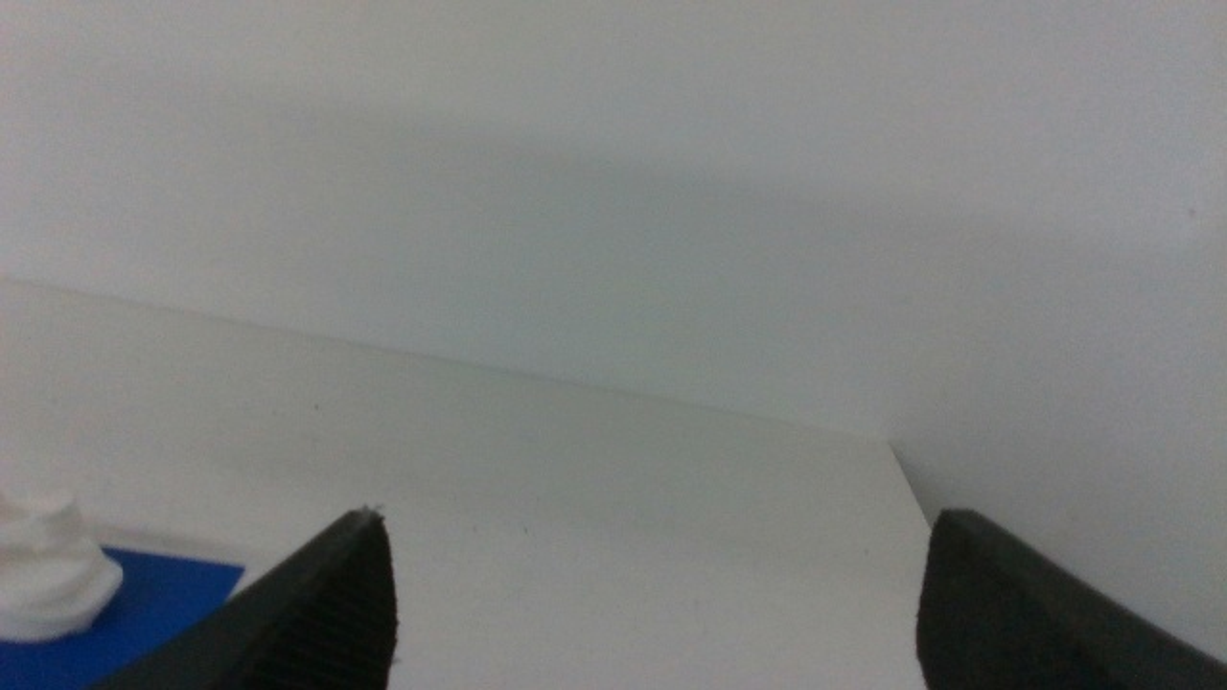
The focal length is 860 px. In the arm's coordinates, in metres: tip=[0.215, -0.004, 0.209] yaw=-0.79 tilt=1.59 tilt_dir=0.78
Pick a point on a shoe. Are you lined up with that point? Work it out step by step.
Shoe: at (41, 562)
Spot straight below the gripper: below the image
Offset right in the image ≈ -0.210 m
Offset up in the image ≈ 0.194 m
Image right, in the arm's axes = (cos(yaw), sin(yaw)) = (cos(-0.79), sin(-0.79)) = (0.704, -0.710)
Image up, in the arm's axes = (-sin(yaw), cos(yaw)) = (0.710, 0.704)
Move = offset right * image right + offset up * image up = -0.210 * (0.704, -0.710) + 0.194 * (0.710, 0.704) = (-0.010, 0.286) m
New position = tip + move = (0.215, -0.004) + (-0.010, 0.286) = (0.205, 0.282) m
Distance to move = sqrt((-0.010)^2 + 0.286^2) = 0.286 m
Lined up (within 0.02 m)? 0.286 >= 0.02, so no
